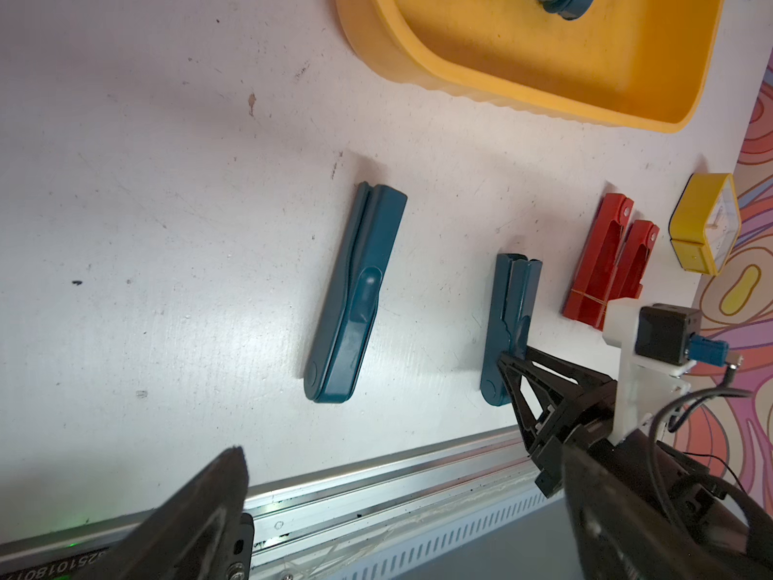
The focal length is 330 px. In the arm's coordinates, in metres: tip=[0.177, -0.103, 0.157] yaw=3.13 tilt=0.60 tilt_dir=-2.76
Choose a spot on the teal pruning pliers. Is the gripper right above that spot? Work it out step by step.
Teal pruning pliers: at (512, 305)
Going straight down, the gripper lands at: (281, 315)
Offset right in the image: about 0.196 m
Offset up in the image: about -0.020 m, after correcting for the viewing angle (in raw pixels, the point is above the landing spot)
Image right, in the arm's axes = (cos(yaw), sin(yaw)) = (cos(3.13), sin(3.13)) = (-1.000, 0.012)
Image up, in the arm's axes = (-sin(yaw), cos(yaw)) = (-0.012, -1.000)
Move = offset right * image right + offset up * image up = 0.196 * (-1.000, 0.012) + (-0.020) * (-0.012, -1.000) = (-0.196, 0.022) m
New position = tip + move = (0.177, -0.103) + (-0.196, 0.022) = (-0.019, -0.081) m
Length of the move = sqrt((-0.196)^2 + 0.022^2) = 0.197 m
Lined up (within 0.02 m)? 0.197 >= 0.02, so no
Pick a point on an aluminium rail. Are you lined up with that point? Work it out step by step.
Aluminium rail: at (386, 477)
Going straight down, the gripper lands at: (281, 315)
Offset right in the image: about 0.079 m
Offset up in the image: about -0.163 m
Image right, in the arm's axes = (cos(yaw), sin(yaw)) = (cos(3.13), sin(3.13)) = (-1.000, 0.012)
Image up, in the arm's axes = (-sin(yaw), cos(yaw)) = (-0.012, -1.000)
Move = offset right * image right + offset up * image up = 0.079 * (-1.000, 0.012) + (-0.163) * (-0.012, -1.000) = (-0.077, 0.164) m
New position = tip + move = (0.177, -0.103) + (-0.077, 0.164) = (0.100, 0.061) m
Length of the move = sqrt((-0.077)^2 + 0.164^2) = 0.181 m
Lined up (within 0.02 m)? 0.181 >= 0.02, so no
